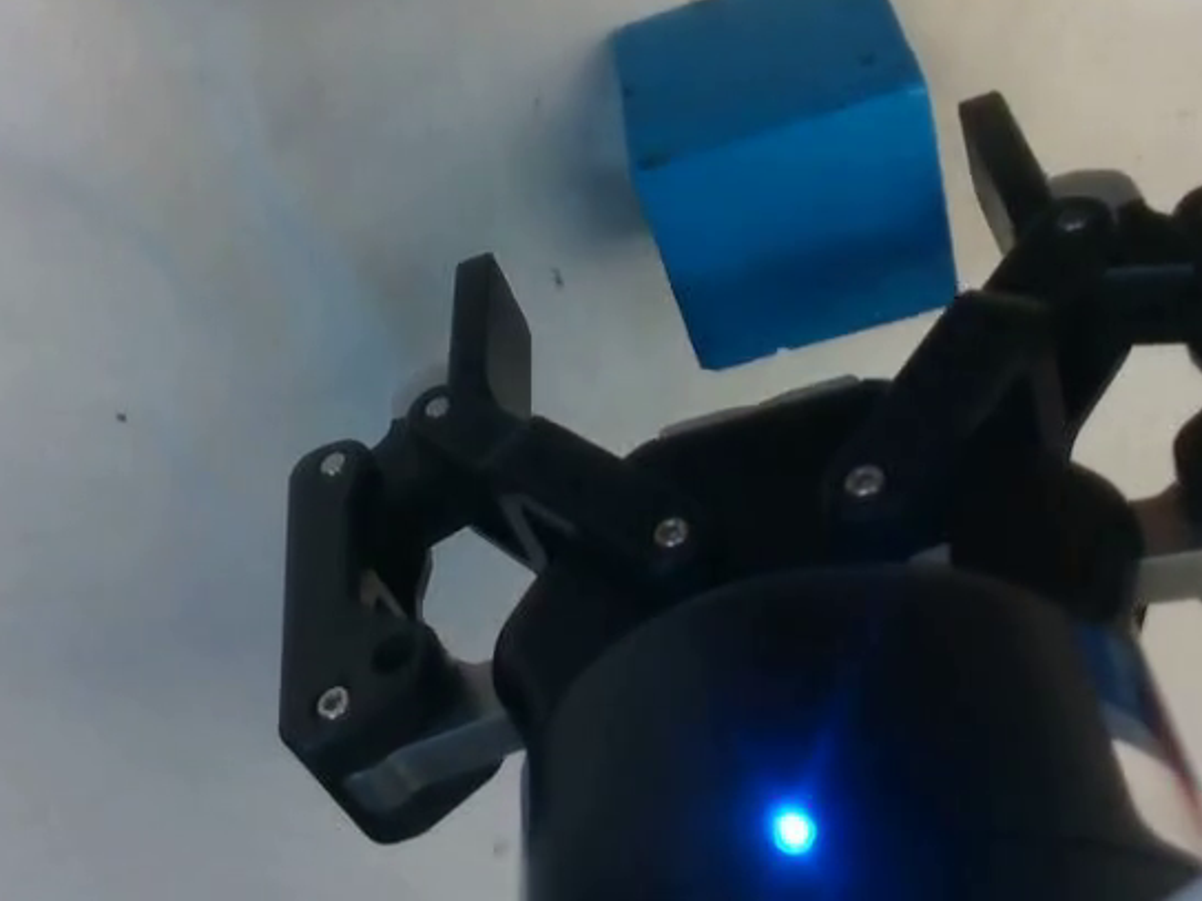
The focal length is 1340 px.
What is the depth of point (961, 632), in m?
0.114
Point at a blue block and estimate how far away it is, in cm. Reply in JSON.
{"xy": [789, 153], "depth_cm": 22.2}
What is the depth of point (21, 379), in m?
0.315
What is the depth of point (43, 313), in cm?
30.2
